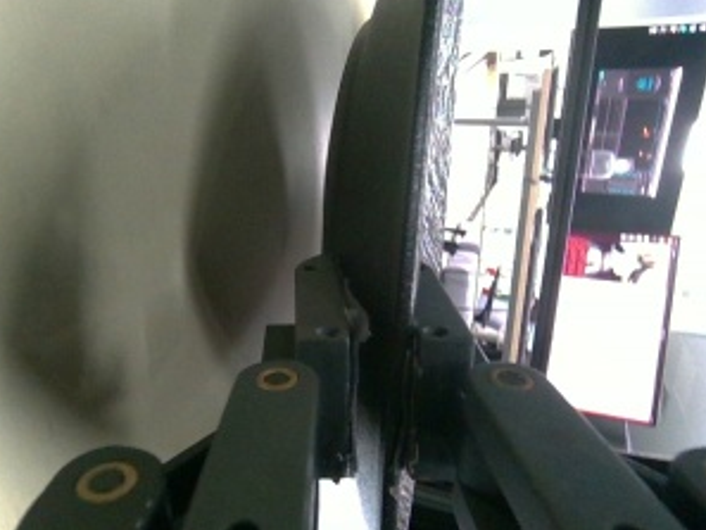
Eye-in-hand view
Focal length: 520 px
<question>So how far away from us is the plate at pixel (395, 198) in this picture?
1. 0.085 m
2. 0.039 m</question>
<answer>1</answer>
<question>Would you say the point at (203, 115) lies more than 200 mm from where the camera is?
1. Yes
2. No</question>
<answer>2</answer>
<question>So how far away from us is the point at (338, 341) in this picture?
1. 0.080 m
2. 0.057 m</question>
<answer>1</answer>
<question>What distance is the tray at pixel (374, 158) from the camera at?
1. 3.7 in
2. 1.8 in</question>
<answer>1</answer>
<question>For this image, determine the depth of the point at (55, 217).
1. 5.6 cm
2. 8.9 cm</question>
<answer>2</answer>
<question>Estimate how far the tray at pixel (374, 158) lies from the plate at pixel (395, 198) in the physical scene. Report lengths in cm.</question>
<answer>1.3 cm</answer>
